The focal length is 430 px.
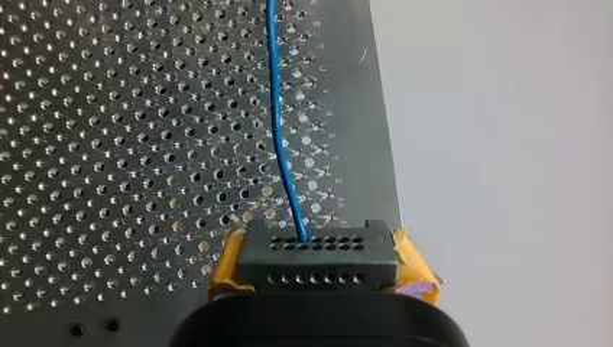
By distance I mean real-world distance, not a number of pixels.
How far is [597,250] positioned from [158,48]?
441 millimetres

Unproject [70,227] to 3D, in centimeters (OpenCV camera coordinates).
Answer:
(-20.4, 3.6, 37.4)

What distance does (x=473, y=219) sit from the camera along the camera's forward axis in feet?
1.32

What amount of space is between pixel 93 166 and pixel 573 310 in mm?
452

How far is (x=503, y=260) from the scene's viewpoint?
40.4 cm

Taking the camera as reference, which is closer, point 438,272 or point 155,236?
point 155,236

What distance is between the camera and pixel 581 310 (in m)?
0.41

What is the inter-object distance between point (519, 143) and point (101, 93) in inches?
14.91

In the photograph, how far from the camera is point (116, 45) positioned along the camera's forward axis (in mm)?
383

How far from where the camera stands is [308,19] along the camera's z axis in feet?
1.27

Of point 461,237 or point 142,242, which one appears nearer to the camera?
point 142,242

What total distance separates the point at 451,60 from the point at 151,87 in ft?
0.89

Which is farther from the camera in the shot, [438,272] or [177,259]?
[438,272]

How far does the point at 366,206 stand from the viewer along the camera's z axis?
377mm

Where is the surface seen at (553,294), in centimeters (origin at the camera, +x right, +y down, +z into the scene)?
(22.7, 10.1, 40.6)

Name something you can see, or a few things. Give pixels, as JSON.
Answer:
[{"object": "black connector", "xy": [318, 258]}, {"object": "blue cable", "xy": [276, 123]}]

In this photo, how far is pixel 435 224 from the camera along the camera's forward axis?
1.314 feet

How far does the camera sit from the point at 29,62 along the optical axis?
0.38 meters
